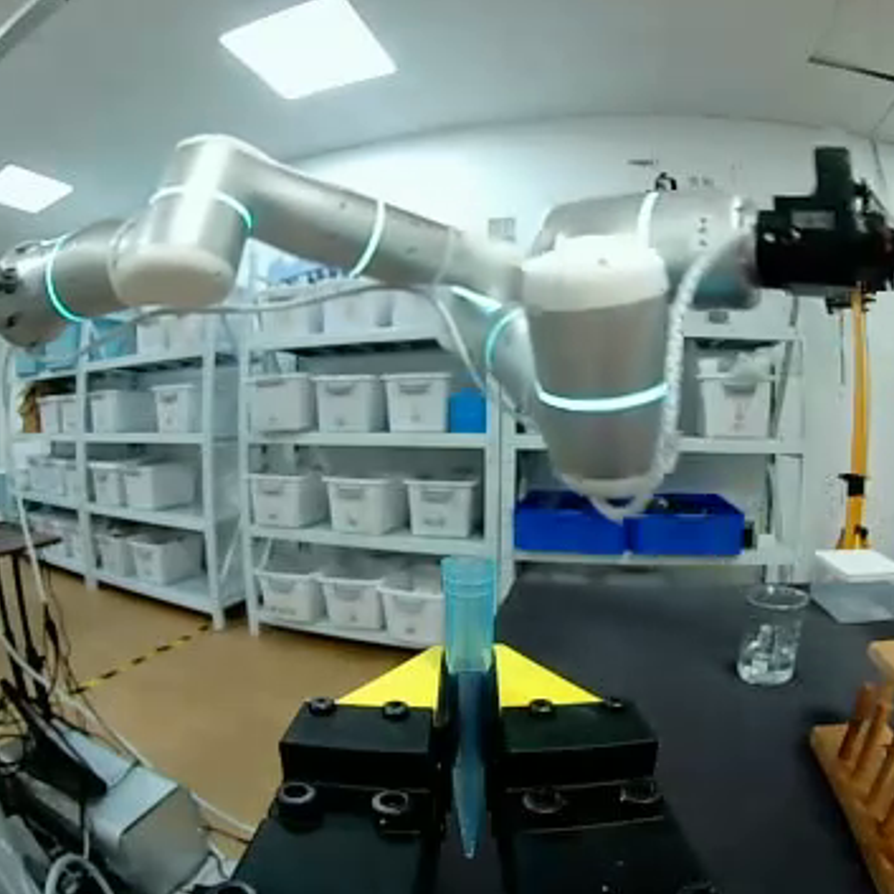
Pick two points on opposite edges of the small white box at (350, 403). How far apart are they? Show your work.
Real size ≈ 29.5 cm
Endpoints: (317, 403), (386, 403)
Size in the image = 386 − 317 = 69 px
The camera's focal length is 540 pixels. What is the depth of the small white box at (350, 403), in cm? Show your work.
Depth = focal length × real size / size in the image = 540 × 29.5 / 69 = 230.9 cm
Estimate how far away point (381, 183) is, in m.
2.624
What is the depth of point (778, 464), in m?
2.132
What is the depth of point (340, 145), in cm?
269.0
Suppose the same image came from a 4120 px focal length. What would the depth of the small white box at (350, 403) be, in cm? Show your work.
Depth = focal length × real size / size in the image = 4120 × 29.5 / 69 = 1761.4 cm
